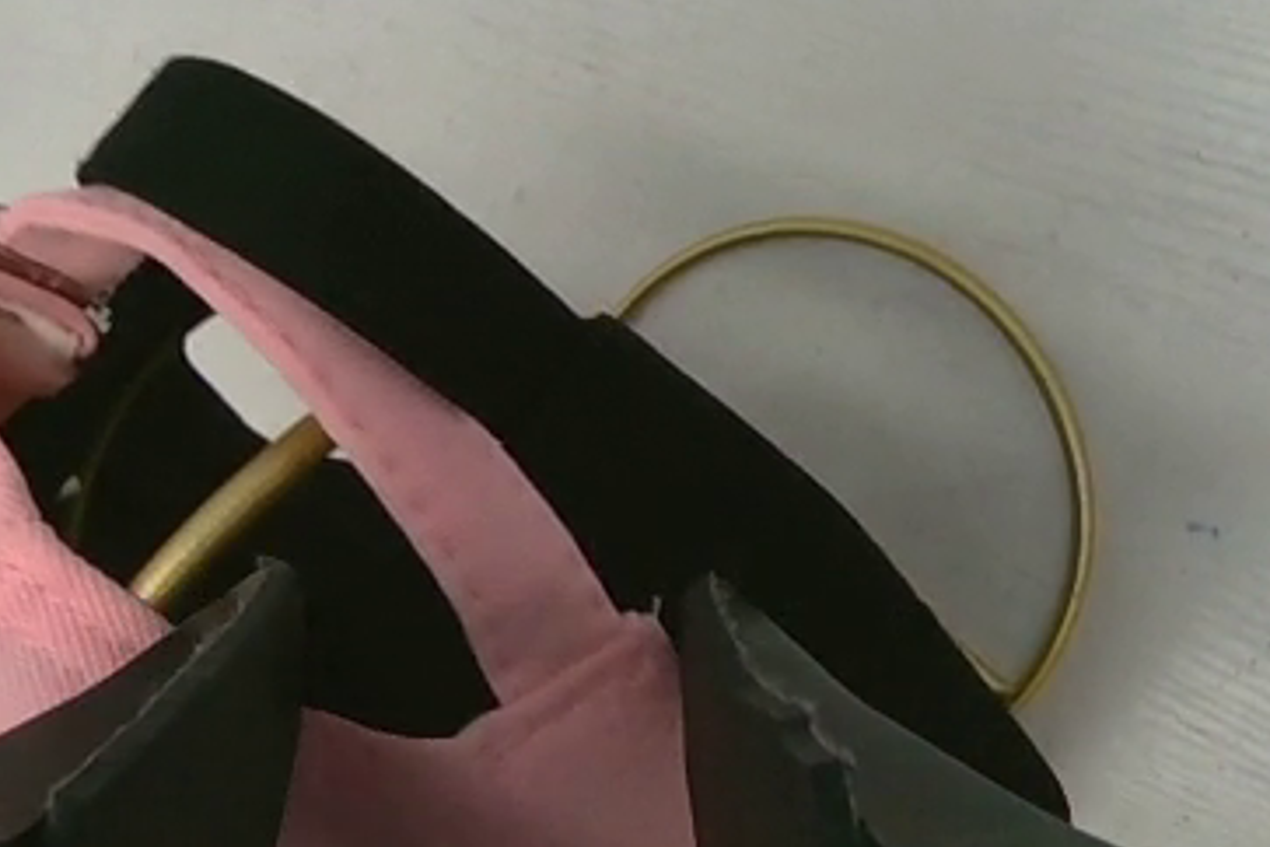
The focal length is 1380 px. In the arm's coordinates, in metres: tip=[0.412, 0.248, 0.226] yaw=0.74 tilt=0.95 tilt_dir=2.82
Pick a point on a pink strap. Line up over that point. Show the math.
Pink strap: pixel (533, 607)
Going straight down, the gripper lands at: (488, 603)
Offset right in the image ≈ 0.010 m
Offset up in the image ≈ 0.002 m
Image right, in the arm's axes = (cos(yaw), sin(yaw)) = (cos(0.74), sin(0.74)) = (0.738, 0.674)
Image up, in the arm's axes = (-sin(yaw), cos(yaw)) = (-0.674, 0.738)
Move = offset right × image right + offset up × image up = 0.010 × (0.738, 0.674) + 0.002 × (-0.674, 0.738) = (0.006, 0.008) m
Target = tip + move = (0.412, 0.248) + (0.006, 0.008) = (0.418, 0.256) m
Length of the move = √(0.006² + 0.008²) = 0.010 m
Lined up before the move (within 0.02 m)? 0.010 < 0.02, so yes
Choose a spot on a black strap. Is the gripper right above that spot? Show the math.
Black strap: pixel (432, 288)
Going straight down, the gripper lands at: (488, 603)
Offset right in the image ≈ -0.002 m
Offset up in the image ≈ 0.033 m
Image right, in the arm's axes = (cos(yaw), sin(yaw)) = (cos(0.74), sin(0.74)) = (0.738, 0.674)
Image up, in the arm's axes = (-sin(yaw), cos(yaw)) = (-0.674, 0.738)
Move = offset right × image right + offset up × image up = -0.002 × (0.738, 0.674) + 0.033 × (-0.674, 0.738) = (-0.024, 0.023) m
Target = tip + move = (0.412, 0.248) + (-0.024, 0.023) = (0.388, 0.271) m
Length of the move = √((-0.024)² + 0.023²) = 0.033 m
Lined up (within 0.02 m)? 0.033 ≥ 0.02, so no
